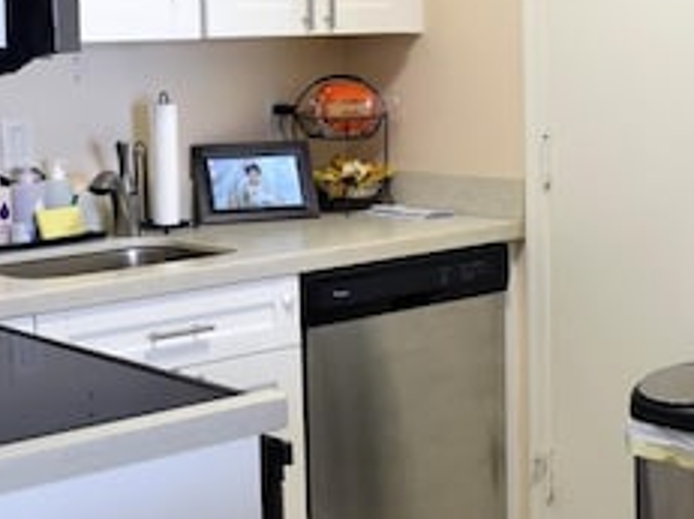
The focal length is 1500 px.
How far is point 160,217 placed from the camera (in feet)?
11.9

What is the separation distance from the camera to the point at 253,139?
13.0 ft

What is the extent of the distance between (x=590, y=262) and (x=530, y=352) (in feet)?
0.96

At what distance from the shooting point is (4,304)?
9.24 feet

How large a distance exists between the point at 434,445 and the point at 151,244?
815 millimetres

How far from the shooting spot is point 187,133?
3.85m

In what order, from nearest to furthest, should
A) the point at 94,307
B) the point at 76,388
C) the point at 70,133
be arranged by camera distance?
the point at 76,388 → the point at 94,307 → the point at 70,133

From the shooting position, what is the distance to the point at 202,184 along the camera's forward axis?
3740 mm

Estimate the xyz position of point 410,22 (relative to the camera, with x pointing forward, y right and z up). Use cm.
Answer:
(383, 16, 61)

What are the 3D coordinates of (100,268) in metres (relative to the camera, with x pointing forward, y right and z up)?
(3.39, -0.56, -0.02)

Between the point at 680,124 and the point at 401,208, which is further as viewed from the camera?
the point at 401,208

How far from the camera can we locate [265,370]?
127 inches

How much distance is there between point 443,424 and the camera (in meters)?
3.57

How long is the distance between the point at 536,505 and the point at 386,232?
787mm

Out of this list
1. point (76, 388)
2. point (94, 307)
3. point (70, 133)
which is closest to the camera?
point (76, 388)

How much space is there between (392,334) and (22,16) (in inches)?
71.5

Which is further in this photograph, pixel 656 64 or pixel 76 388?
pixel 656 64

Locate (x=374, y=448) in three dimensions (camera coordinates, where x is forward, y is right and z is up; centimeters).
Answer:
(344, 6, -43)

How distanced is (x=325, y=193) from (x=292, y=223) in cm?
22

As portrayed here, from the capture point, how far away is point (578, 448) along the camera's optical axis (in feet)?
11.9

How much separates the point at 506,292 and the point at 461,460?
421 millimetres

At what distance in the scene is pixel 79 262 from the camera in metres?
3.39
